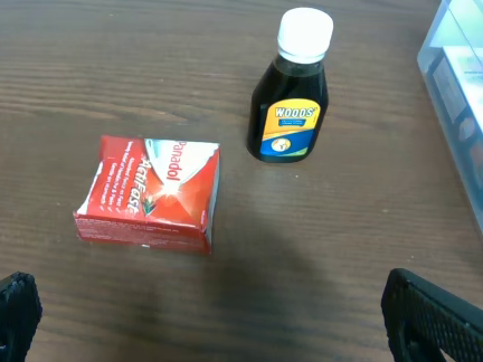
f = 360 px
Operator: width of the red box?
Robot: 7.8 centimetres
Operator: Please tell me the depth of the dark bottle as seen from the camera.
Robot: 23.0 centimetres
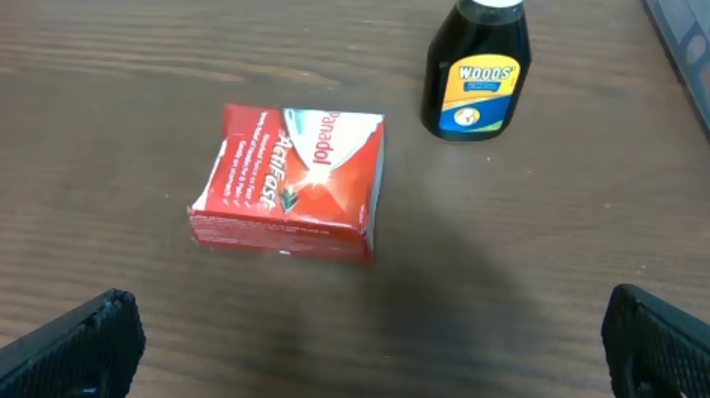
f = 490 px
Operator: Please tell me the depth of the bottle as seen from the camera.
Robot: 23.0 centimetres
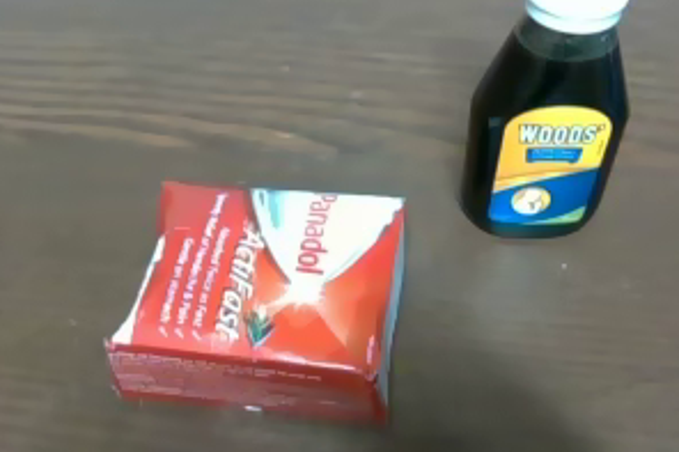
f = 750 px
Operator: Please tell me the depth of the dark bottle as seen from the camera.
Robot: 23.0 centimetres
